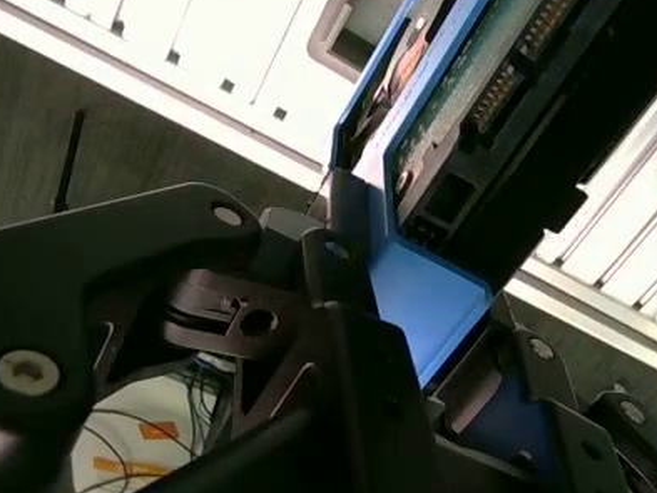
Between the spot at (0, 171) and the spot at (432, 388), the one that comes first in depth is the spot at (432, 388).
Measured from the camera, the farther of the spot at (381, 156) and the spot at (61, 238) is the spot at (381, 156).
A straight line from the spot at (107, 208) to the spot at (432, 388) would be 7.6 cm long.
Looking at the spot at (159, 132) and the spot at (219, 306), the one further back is the spot at (159, 132).
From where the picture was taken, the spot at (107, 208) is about 9.8 cm away.
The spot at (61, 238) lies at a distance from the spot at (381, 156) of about 9.0 cm.
